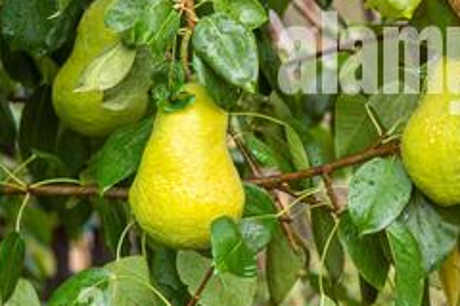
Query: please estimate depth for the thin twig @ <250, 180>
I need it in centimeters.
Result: That's 107.8 cm.
